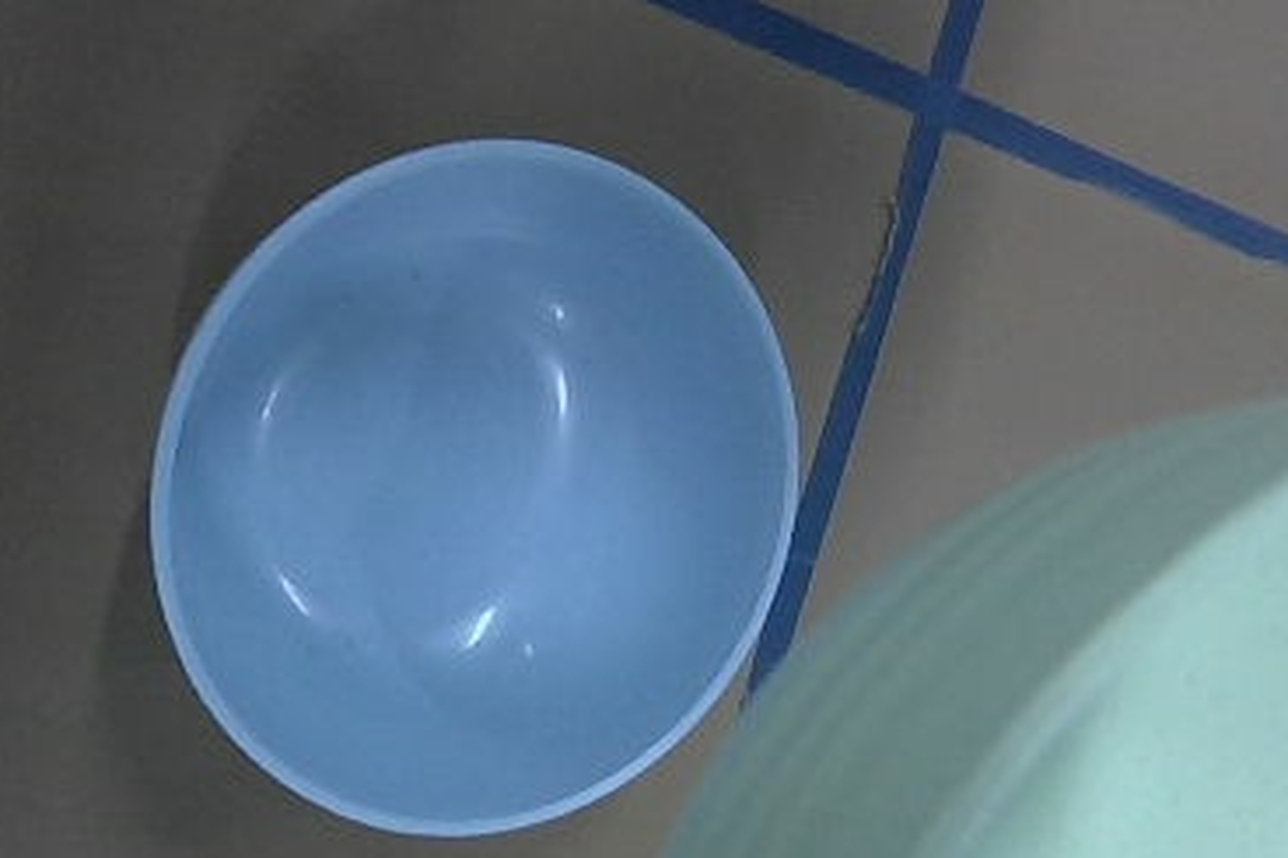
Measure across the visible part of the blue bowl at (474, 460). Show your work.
Real size ≈ 13.5 cm
Opposite edges: (474, 145), (474, 831)
Size in the image = 831 − 145 = 686 px
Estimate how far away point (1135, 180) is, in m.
0.432
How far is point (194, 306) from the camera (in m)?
0.338
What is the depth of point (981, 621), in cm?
11.9
